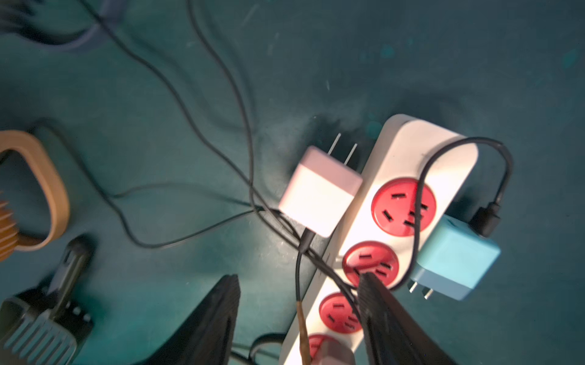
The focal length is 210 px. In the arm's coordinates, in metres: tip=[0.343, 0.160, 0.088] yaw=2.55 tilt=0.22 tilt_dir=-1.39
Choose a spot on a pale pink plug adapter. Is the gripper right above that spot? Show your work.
Pale pink plug adapter: pixel (324, 185)
Going straight down, the gripper lands at: (311, 228)
Offset right in the picture ≈ 0.007 m
Offset up in the picture ≈ 0.032 m
Picture right, in the arm's axes = (cos(yaw), sin(yaw)) = (cos(2.55), sin(2.55)) = (-0.830, 0.558)
Picture up, in the arm's axes = (-sin(yaw), cos(yaw)) = (-0.558, -0.830)
Move = offset right × picture right + offset up × picture up = 0.007 × (-0.830, 0.558) + 0.032 × (-0.558, -0.830) = (-0.024, -0.023) m
Goal = tip + move = (0.343, 0.160) + (-0.024, -0.023) = (0.319, 0.137) m
Length of the move = √((-0.024)² + (-0.023)²) = 0.033 m
Lined up (within 0.02 m)? 0.033 ≥ 0.02, so no
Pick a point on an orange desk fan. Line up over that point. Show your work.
Orange desk fan: pixel (55, 196)
Going straight down, the gripper lands at: (311, 228)
Offset right in the picture ≈ -0.252 m
Offset up in the picture ≈ -0.005 m, after correcting for the viewing angle (in raw pixels, the point is above the landing spot)
Picture right, in the arm's axes = (cos(yaw), sin(yaw)) = (cos(2.55), sin(2.55)) = (-0.830, 0.558)
Picture up, in the arm's axes = (-sin(yaw), cos(yaw)) = (-0.558, -0.830)
Move = offset right × picture right + offset up × picture up = -0.252 × (-0.830, 0.558) + (-0.005) × (-0.558, -0.830) = (0.212, -0.136) m
Goal = tip + move = (0.343, 0.160) + (0.212, -0.136) = (0.555, 0.024) m
Length of the move = √(0.212² + (-0.136)²) = 0.252 m
Lined up to begin with (within 0.02 m)? 0.252 ≥ 0.02, so no
